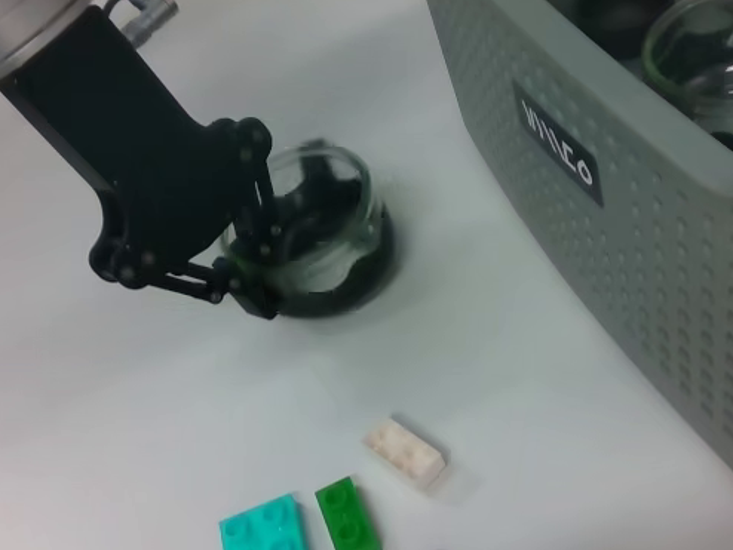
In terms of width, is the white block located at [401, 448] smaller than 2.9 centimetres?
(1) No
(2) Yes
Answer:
(2)
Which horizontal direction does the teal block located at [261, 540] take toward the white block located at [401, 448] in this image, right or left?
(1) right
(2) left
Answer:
(1)
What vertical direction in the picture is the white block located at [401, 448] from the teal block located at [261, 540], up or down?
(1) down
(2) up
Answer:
(2)
